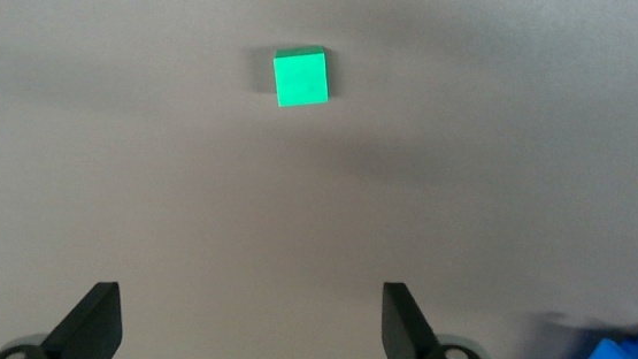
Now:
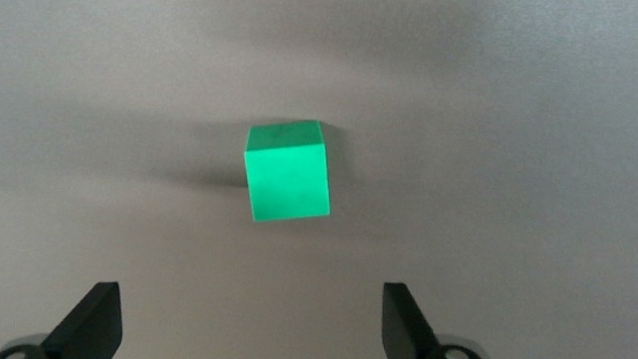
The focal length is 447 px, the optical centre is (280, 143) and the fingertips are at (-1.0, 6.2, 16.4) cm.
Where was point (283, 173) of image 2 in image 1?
[298, 72]
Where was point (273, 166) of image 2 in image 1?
[291, 67]
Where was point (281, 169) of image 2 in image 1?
[296, 69]
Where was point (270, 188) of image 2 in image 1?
[290, 82]
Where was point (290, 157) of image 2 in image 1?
[302, 61]
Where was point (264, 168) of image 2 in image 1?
[286, 69]
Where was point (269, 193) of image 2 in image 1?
[289, 86]
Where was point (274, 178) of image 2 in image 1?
[292, 76]
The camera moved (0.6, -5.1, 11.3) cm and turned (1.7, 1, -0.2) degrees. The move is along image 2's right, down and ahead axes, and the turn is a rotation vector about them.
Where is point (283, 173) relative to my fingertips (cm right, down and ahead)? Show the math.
Same point in image 1: (298, 72)
Lens distortion: small
Without the rotation = (298, 72) rotated by (-1.7, -1, 0.2) degrees = (290, 86)
Parallax in y = 86 − 173 = -87 px
Pixels from centre = 86 − 143 = -57 px
Depth = (focal length × move down − pixels from centre × move ahead) / parallax = (447 × (-5.1) − (-57) × 11.3) / (-87) = (-2279.7 − (-644.1)) / (-87) = -1635.6 / (-87) = 18.8 cm
Right of the camera = (x − centre x) × depth / focal length = (283 − 280) × 18.8 / 447 = 0.1 cm
Down from the camera = (y − centre y) × depth / focal length = (173 − 143) × 18.8 / 447 = 1.3 cm
Offset = (right, down, depth) − fingertips = (0.1, 1.3, 18.8) − (-1.0, 6.2, 16.4) = (1.1, -4.9, 2.4) cm
Between the fingers? no
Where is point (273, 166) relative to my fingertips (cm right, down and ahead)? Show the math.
Same point in image 1: (291, 67)
Lens distortion: small
Without the rotation = (291, 67) rotated by (-1.7, -1, 0.2) degrees = (283, 81)
Parallax in y = 81 − 166 = -85 px
Pixels from centre = 81 − 143 = -62 px
Depth = (focal length × move down − pixels from centre × move ahead) / parallax = (447 × (-5.1) − (-62) × 11.3) / (-85) = (-2279.7 − (-700.6)) / (-85) = -1579.1 / (-85) = 18.6 cm
Right of the camera = (x − centre x) × depth / focal length = (273 − 280) × 18.6 / 447 = -0.3 cm
Down from the camera = (y − centre y) × depth / focal length = (166 − 143) × 18.6 / 447 = 1.0 cm
Offset = (right, down, depth) − fingertips = (-0.3, 1.0, 18.6) − (-1.0, 6.2, 16.4) = (0.7, -5.2, 2.2) cm
Between the fingers? no
